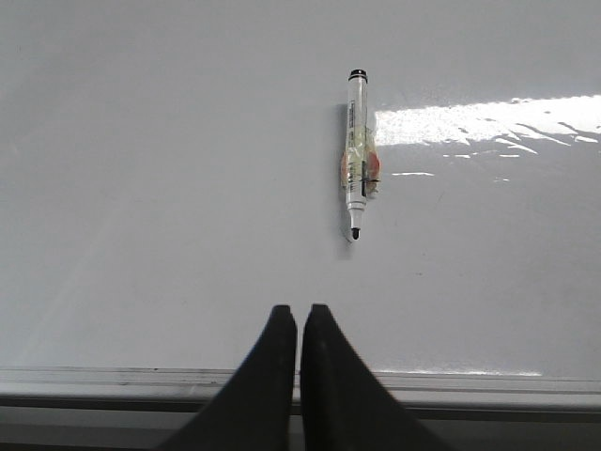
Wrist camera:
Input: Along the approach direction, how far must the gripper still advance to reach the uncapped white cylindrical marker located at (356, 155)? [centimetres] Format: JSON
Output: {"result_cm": 23.7}
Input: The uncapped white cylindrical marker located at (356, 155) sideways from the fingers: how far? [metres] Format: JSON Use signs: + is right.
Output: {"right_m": 0.045}
